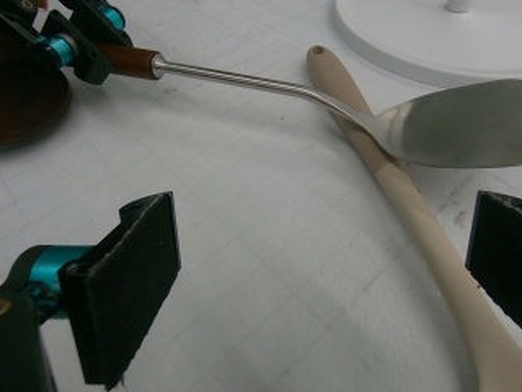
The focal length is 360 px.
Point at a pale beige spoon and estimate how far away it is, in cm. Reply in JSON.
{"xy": [509, 373], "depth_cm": 12.3}
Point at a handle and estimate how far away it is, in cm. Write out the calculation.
Position in the image: (131, 59)
Edge pixels: (126, 76), (129, 48)
Span in the image = √((129 − 126)² + (76 − 48)²) = 28 px
Physical span ≈ 1.6 cm
Depth = focal length × physical span / span in the image = 360 × 1.6 / 28 = 20.6 cm
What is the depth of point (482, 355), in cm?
12.8
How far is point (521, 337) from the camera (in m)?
0.138
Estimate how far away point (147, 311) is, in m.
0.080
